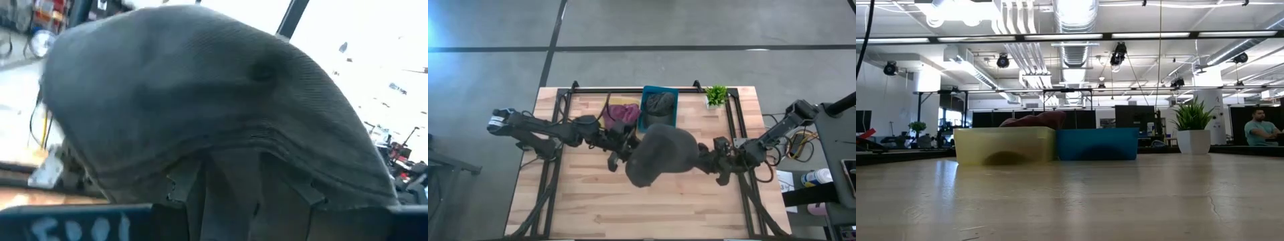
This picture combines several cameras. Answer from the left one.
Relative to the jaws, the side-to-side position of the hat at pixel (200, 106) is 1.7 cm left.
